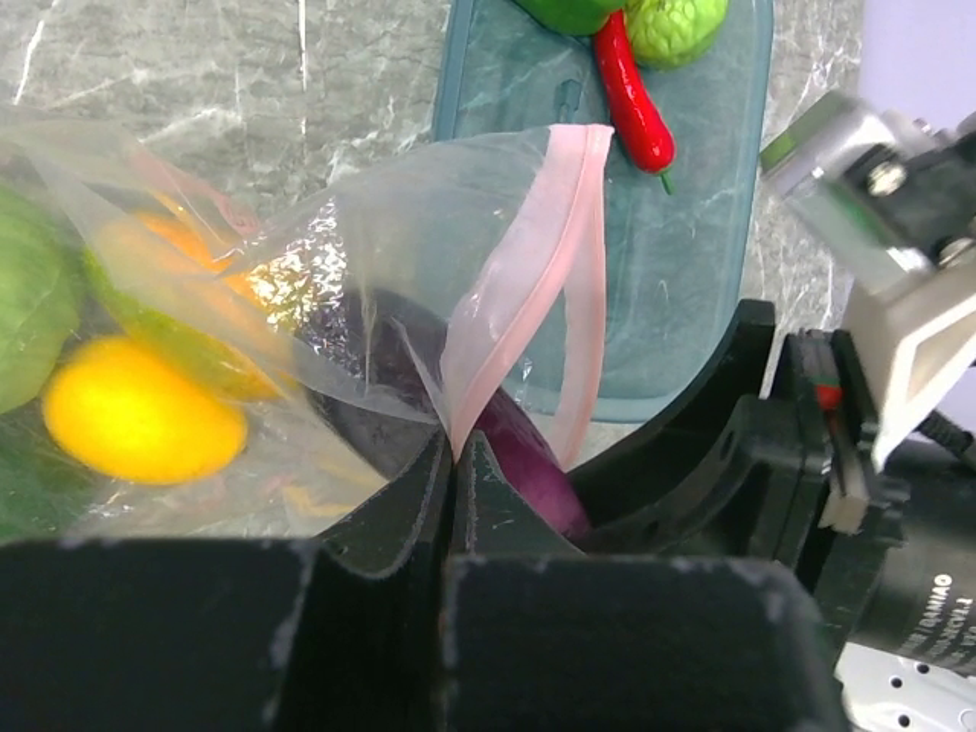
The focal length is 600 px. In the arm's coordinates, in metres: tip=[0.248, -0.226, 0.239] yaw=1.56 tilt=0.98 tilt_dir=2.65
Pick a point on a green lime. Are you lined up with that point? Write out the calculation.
Green lime: at (668, 31)
Where the gripper would land if it went straight down: (291, 392)
Offset right in the picture ≈ 0.262 m
Offset up in the picture ≈ 0.240 m
Picture right, in the arm's axes = (cos(yaw), sin(yaw)) = (cos(1.56), sin(1.56)) = (0.011, 1.000)
Picture up, in the arm's axes = (-sin(yaw), cos(yaw)) = (-1.000, 0.011)
Move = offset right · picture right + offset up · picture up = 0.262 · (0.011, 1.000) + 0.240 · (-1.000, 0.011) = (-0.237, 0.265) m
New position = tip + move = (0.248, -0.226) + (-0.237, 0.265) = (0.011, 0.039) m
Length of the move = √((-0.237)² + 0.265²) = 0.356 m
Lined up (within 0.02 m)? 0.356 ≥ 0.02, so no
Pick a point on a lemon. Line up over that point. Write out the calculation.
Lemon: at (124, 412)
Where the gripper would land if it went straight down: (291, 392)
Offset right in the picture ≈ -0.066 m
Offset up in the picture ≈ -0.007 m
Picture right, in the arm's axes = (cos(yaw), sin(yaw)) = (cos(1.56), sin(1.56)) = (0.011, 1.000)
Picture up, in the arm's axes = (-sin(yaw), cos(yaw)) = (-1.000, 0.011)
Move = offset right · picture right + offset up · picture up = -0.066 · (0.011, 1.000) + (-0.007) · (-1.000, 0.011) = (0.006, -0.066) m
New position = tip + move = (0.248, -0.226) + (0.006, -0.066) = (0.254, -0.292) m
Length of the move = √(0.006² + (-0.066)²) = 0.066 m
Lined up already (within 0.02 m)? 0.066 ≥ 0.02, so no
